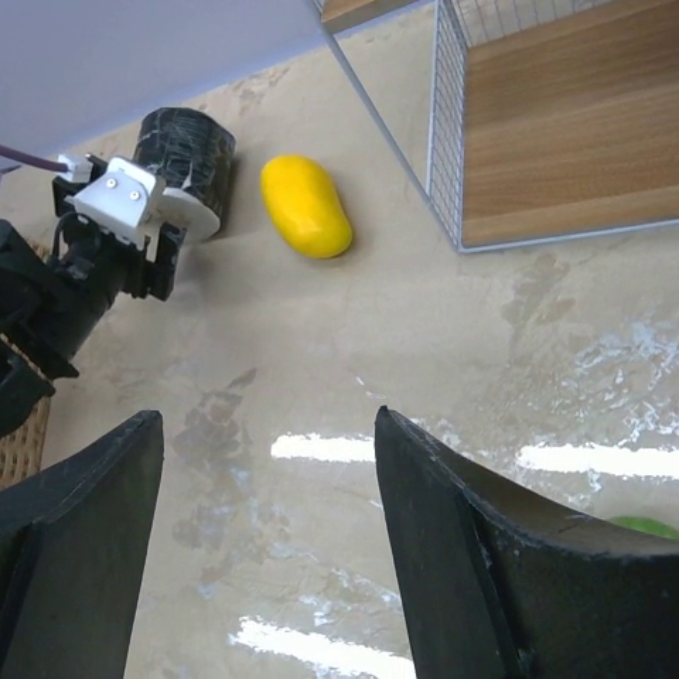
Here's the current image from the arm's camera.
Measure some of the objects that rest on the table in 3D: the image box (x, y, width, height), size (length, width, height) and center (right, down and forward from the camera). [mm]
- yellow plastic vegetable: [260, 156, 92, 103]; [100, 60, 53]; [-25, -113, 505] mm

